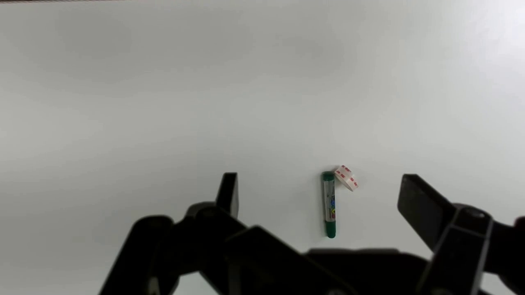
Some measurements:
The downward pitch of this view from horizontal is 75°.
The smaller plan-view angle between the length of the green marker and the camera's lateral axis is 84°.
